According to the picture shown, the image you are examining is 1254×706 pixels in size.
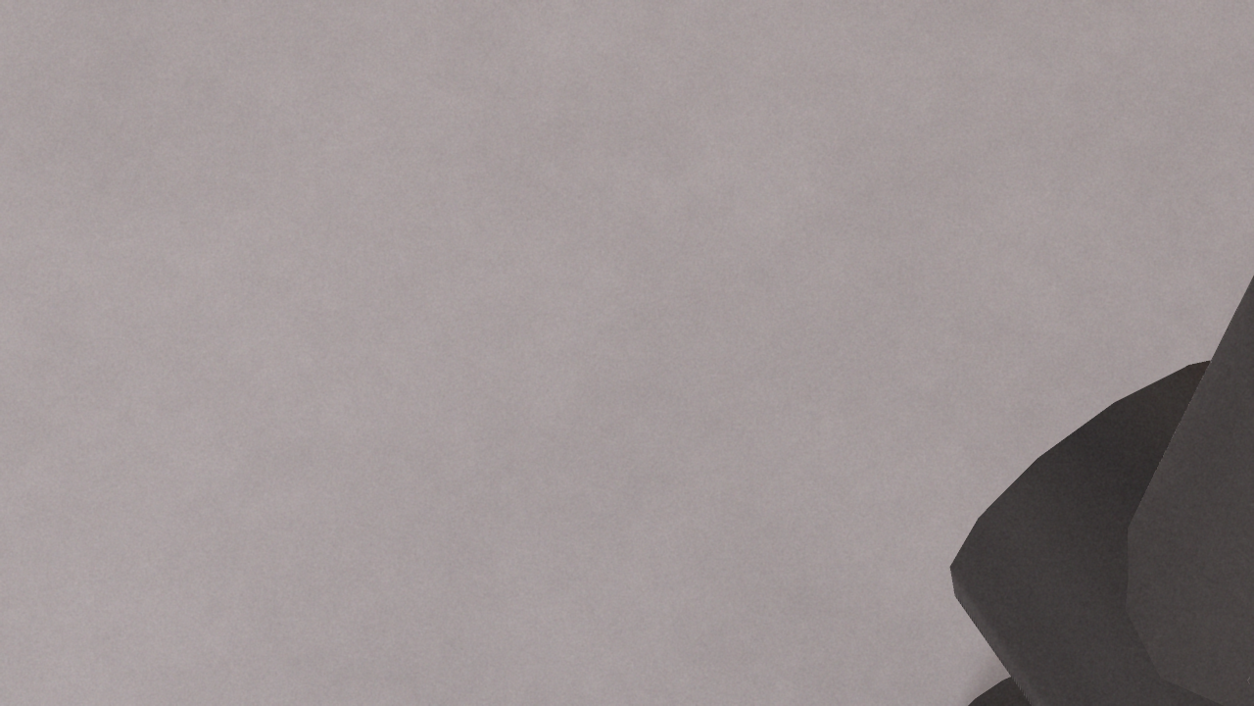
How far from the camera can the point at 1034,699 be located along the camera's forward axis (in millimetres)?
442

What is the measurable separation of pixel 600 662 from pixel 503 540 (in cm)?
5.0

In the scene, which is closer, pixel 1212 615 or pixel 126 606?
pixel 1212 615

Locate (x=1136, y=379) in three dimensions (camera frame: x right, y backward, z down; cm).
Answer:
(16.4, -66.0, 0.9)

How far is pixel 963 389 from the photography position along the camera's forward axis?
0.659m

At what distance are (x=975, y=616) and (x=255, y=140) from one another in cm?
36.0

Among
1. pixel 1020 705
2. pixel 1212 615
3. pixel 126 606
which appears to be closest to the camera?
pixel 1212 615

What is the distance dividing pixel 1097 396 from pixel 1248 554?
0.991ft

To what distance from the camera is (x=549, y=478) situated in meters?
0.643

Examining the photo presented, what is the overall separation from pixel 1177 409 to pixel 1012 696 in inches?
6.59

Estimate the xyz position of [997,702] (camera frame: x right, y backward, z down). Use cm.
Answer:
(10.2, -56.4, 9.6)

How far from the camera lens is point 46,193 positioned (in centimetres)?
70.5

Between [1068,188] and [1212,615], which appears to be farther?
[1068,188]

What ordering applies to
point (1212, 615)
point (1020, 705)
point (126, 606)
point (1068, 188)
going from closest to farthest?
point (1212, 615), point (1020, 705), point (126, 606), point (1068, 188)

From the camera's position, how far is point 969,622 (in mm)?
615

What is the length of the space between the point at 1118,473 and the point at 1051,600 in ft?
0.097

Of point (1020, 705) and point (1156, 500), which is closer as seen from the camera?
point (1156, 500)

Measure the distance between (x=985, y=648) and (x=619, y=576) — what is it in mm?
111

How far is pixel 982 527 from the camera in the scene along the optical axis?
432 mm

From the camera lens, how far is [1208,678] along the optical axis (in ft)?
1.284

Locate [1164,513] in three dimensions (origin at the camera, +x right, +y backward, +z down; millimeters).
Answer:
(101, -386, 30)

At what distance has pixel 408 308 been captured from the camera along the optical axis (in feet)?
2.225

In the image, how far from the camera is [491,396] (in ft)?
2.164
